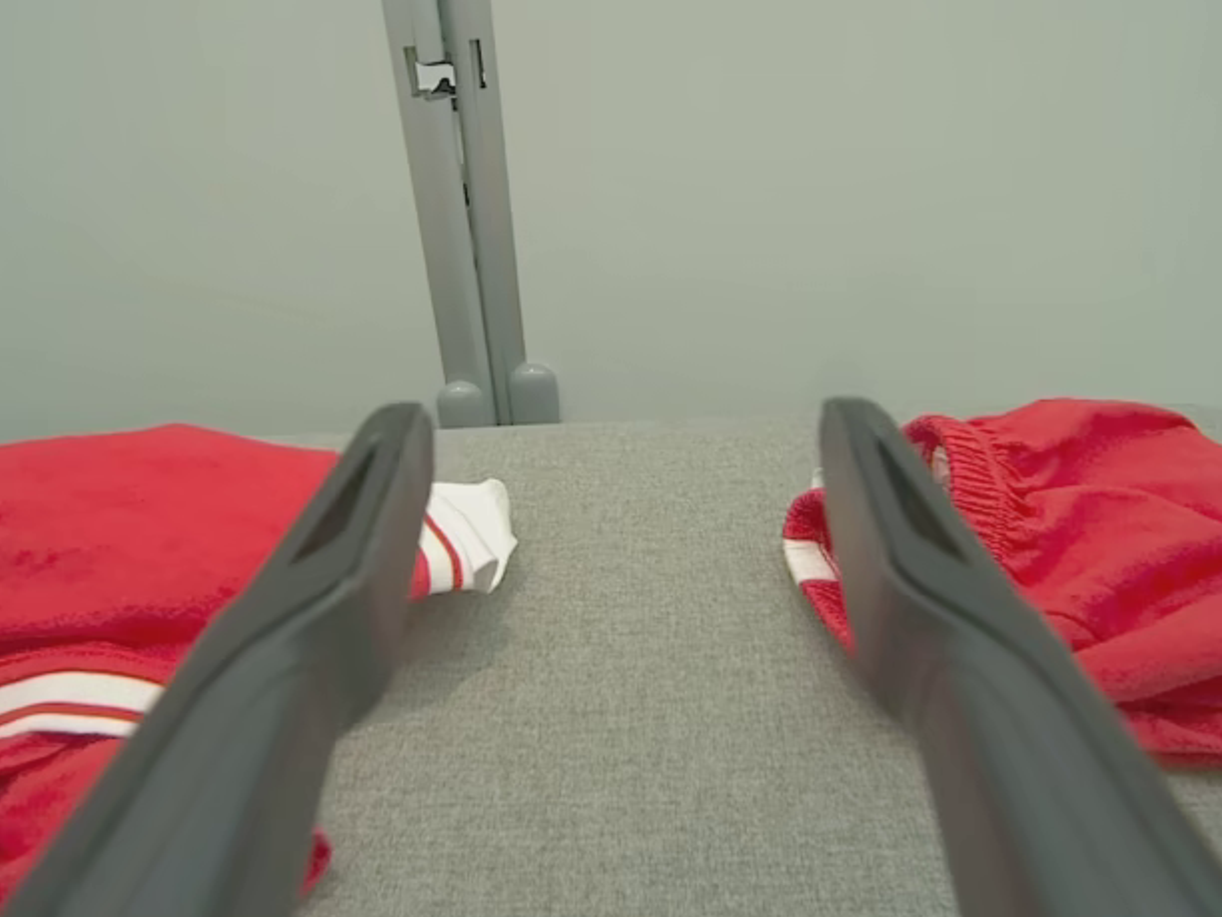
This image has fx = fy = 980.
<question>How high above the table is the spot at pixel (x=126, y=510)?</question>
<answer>5.5 cm.</answer>
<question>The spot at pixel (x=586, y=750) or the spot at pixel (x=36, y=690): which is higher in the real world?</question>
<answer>The spot at pixel (x=36, y=690).</answer>
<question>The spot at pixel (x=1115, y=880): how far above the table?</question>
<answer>16.5 cm.</answer>
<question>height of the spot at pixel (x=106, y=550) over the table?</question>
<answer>5.1 cm.</answer>
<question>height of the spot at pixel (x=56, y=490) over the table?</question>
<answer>6.0 cm.</answer>
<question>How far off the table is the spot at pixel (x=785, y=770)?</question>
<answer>0.0 cm.</answer>
